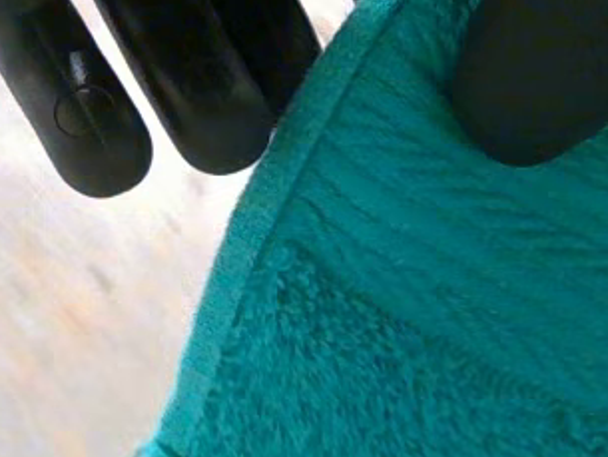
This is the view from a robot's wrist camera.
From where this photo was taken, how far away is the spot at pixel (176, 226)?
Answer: 59.4 centimeters.
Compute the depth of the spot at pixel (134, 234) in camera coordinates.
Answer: 59.5 centimeters.
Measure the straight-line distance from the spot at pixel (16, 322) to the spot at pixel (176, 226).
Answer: 13.4 centimeters.
